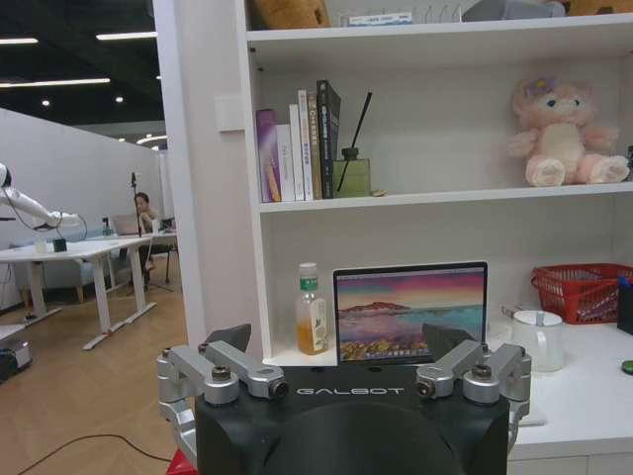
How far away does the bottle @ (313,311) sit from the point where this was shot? 33.6in.
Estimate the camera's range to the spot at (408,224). 42.2in.
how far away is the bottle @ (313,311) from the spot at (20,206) 101.9in.
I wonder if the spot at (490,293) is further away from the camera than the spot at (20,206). No.
